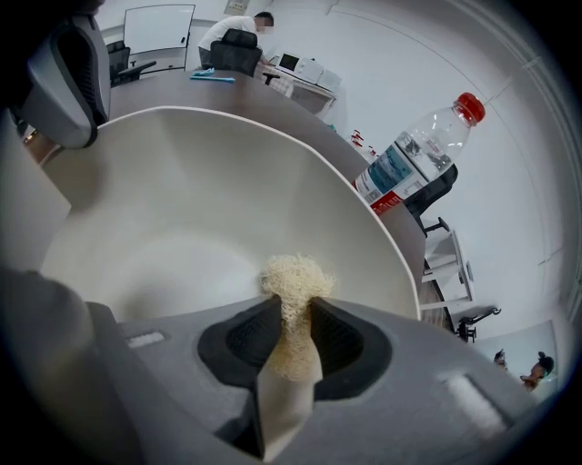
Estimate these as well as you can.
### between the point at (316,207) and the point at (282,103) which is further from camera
point at (282,103)

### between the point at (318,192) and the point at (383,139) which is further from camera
point at (383,139)

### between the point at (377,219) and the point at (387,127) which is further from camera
point at (387,127)

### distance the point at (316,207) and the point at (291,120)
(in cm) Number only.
35.3

